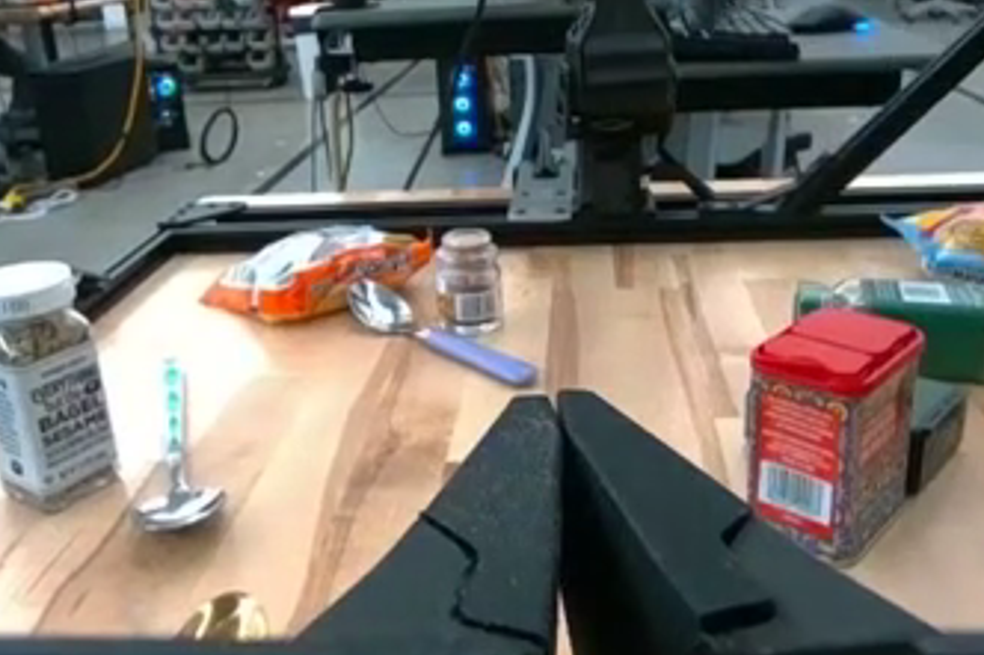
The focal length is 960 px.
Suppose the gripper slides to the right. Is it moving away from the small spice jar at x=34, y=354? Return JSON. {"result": true}
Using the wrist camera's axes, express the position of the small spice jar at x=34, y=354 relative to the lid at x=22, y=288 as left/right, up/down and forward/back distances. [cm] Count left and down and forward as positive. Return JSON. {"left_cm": 0, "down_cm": 3, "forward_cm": 1}
